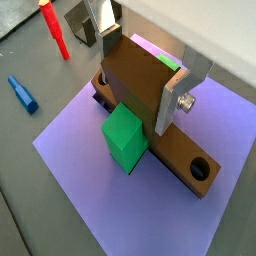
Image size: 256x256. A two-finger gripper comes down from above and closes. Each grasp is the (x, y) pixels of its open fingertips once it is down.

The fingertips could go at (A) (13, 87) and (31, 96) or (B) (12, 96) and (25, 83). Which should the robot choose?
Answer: B

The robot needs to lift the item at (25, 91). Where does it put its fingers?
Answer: [[14, 102], [31, 86]]

